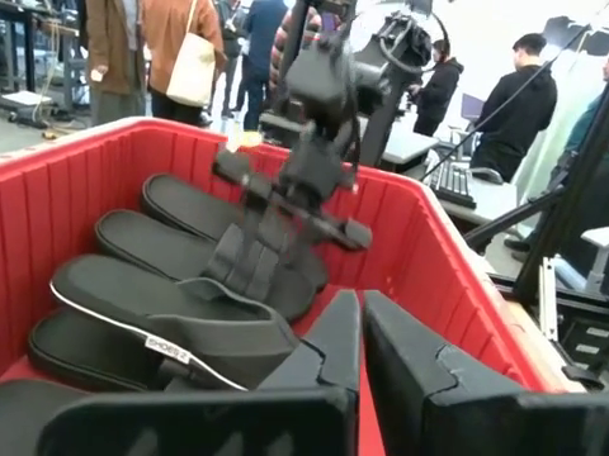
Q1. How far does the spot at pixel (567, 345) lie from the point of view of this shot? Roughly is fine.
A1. Roughly 80 cm.

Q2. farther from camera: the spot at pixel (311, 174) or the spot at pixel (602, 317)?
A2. The spot at pixel (602, 317) is further.

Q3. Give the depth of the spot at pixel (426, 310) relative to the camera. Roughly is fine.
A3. It's about 43 cm away.

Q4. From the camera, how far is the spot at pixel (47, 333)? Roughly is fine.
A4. The depth is 41 cm.

